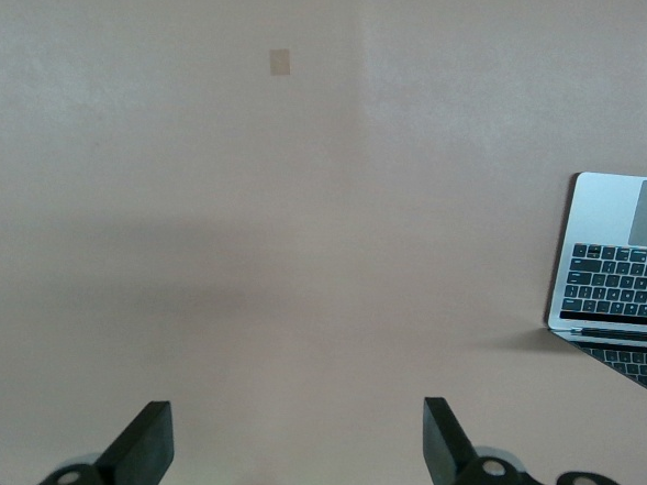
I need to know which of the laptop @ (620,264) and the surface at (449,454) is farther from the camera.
The laptop @ (620,264).
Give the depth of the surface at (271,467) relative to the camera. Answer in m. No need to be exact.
0.62 m.
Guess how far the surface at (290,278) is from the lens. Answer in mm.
566 mm.
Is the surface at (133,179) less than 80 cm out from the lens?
Yes.
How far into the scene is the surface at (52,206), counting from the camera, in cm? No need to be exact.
55 cm.
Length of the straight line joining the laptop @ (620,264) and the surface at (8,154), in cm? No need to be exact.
80 cm.
